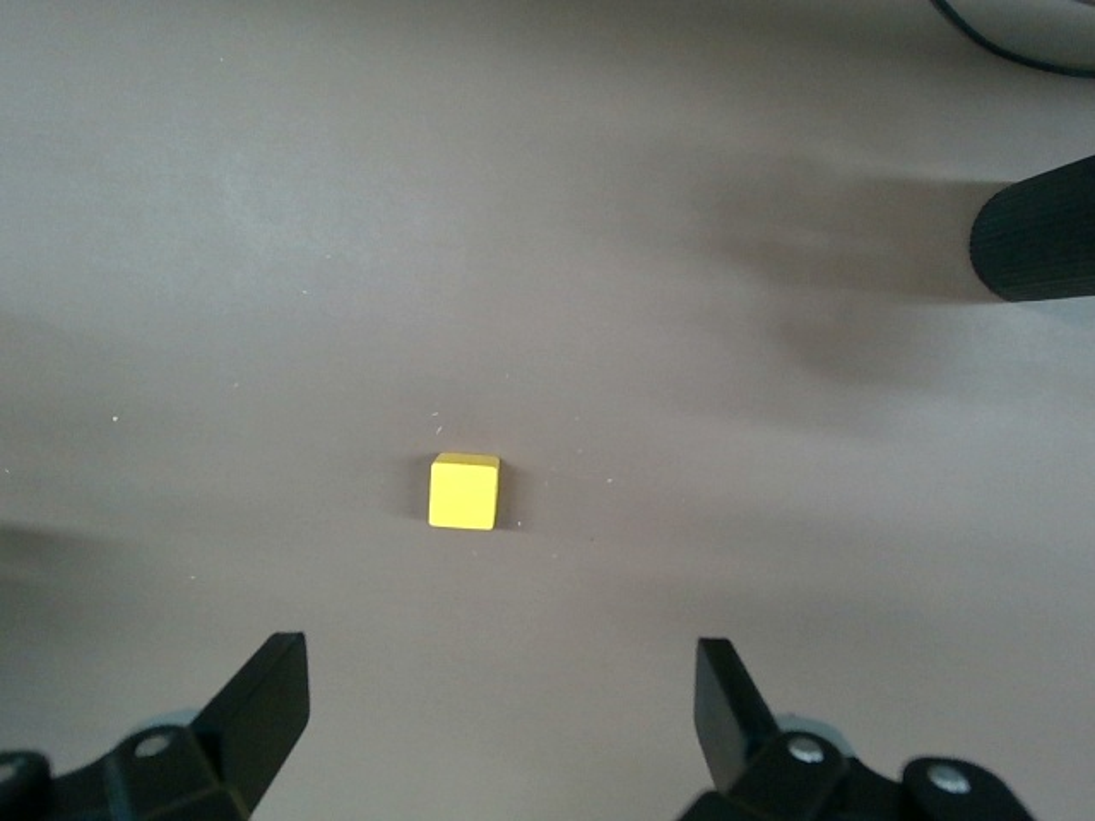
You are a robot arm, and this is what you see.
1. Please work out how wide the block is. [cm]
5 cm
